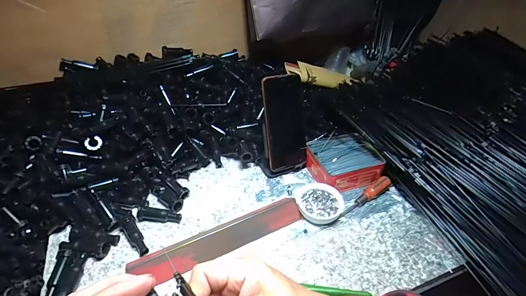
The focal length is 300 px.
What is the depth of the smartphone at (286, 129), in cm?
52.9
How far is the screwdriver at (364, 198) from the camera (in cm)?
50.8
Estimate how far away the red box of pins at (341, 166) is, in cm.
55.8
